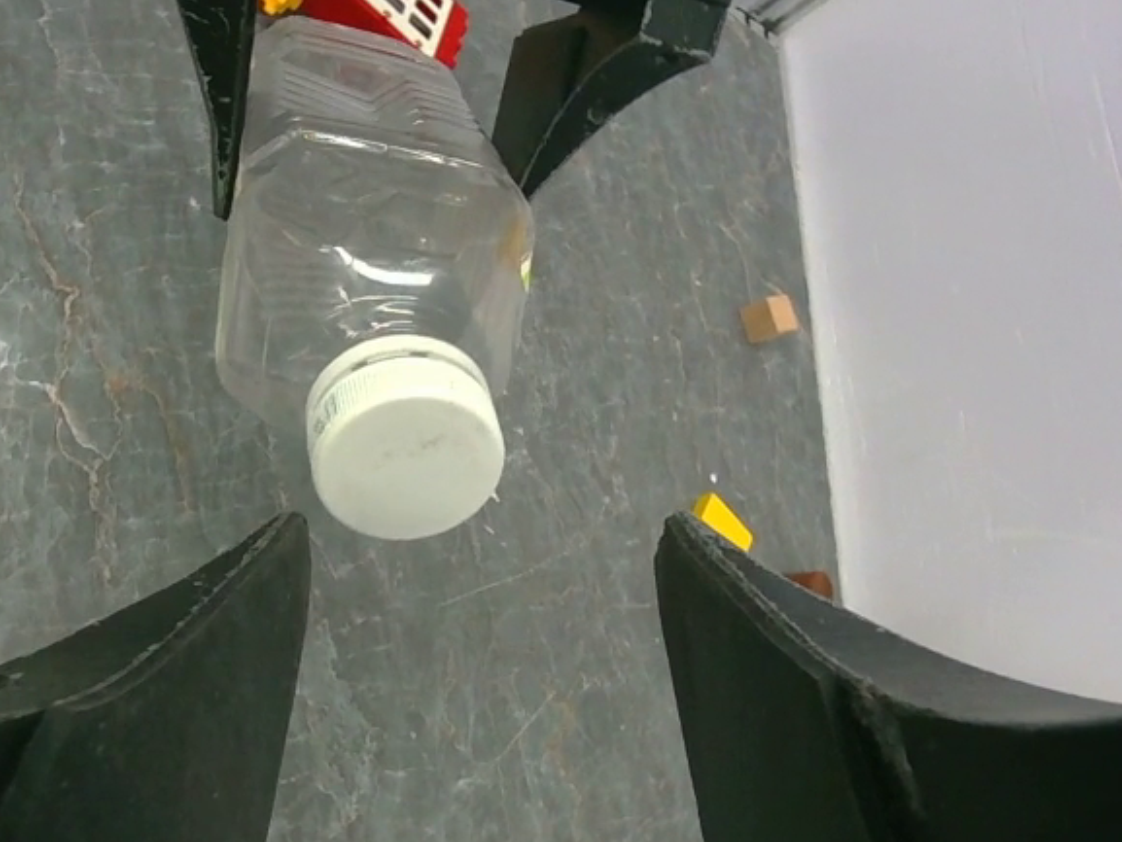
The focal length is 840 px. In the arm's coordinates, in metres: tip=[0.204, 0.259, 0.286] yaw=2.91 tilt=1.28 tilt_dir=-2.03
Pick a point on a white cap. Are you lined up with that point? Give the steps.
White cap: at (407, 463)
Spot straight below the gripper: (381, 552)
Offset right in the picture: about -0.003 m
Offset up in the picture: about 0.016 m
Picture right, in the arm's axes = (cos(yaw), sin(yaw)) = (cos(2.91), sin(2.91)) = (-0.973, 0.230)
Picture up, in the arm's axes = (-sin(yaw), cos(yaw)) = (-0.230, -0.973)
Move = offset right * picture right + offset up * picture up = -0.003 * (-0.973, 0.230) + 0.016 * (-0.230, -0.973) = (-0.001, -0.016) m
Goal = tip + move = (0.204, 0.259) + (-0.001, -0.016) = (0.203, 0.243) m
Length of the move = sqrt((-0.001)^2 + (-0.016)^2) = 0.016 m
Lined up (within 0.02 m)? 0.016 < 0.02, so yes
